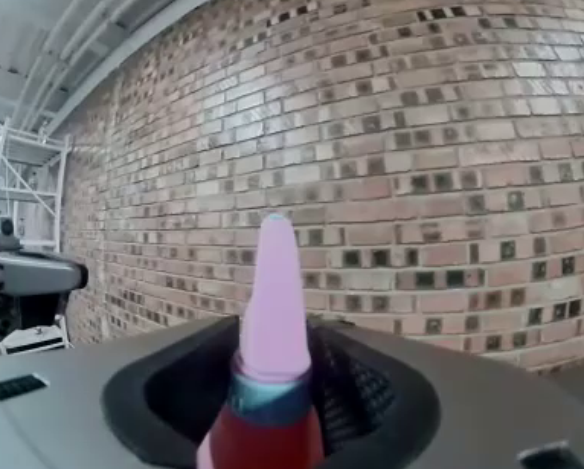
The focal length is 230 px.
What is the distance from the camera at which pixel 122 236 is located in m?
1.052

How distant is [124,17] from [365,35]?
214.4 cm

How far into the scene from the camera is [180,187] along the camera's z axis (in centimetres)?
87.3

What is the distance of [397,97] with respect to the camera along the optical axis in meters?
0.562

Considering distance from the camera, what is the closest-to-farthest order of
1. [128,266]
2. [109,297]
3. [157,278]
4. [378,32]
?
[378,32]
[157,278]
[128,266]
[109,297]

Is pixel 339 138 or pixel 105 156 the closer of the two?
pixel 339 138

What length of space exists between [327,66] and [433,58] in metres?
0.334

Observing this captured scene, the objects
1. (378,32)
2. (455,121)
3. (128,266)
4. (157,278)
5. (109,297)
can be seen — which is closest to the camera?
(455,121)

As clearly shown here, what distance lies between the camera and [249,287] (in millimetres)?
754

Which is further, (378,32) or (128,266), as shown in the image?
(128,266)

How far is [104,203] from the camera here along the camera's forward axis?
3.747 ft

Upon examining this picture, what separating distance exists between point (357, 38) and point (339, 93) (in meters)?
0.221

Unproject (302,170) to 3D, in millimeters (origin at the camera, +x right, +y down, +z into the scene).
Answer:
(34, -193, 677)

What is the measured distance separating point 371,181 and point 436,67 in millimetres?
398

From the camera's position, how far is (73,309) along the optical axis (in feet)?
4.600

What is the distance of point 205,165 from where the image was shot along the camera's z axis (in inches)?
32.30

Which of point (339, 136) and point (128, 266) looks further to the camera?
point (128, 266)

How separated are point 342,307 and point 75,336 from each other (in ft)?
7.291

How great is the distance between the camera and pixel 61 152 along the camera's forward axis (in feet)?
4.745

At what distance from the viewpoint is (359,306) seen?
0.629 meters

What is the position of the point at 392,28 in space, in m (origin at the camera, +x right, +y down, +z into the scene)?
(0.342, -0.645, 0.542)

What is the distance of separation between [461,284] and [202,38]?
4.681 ft

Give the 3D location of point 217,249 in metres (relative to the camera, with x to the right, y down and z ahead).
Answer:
(-0.267, 0.058, 0.803)
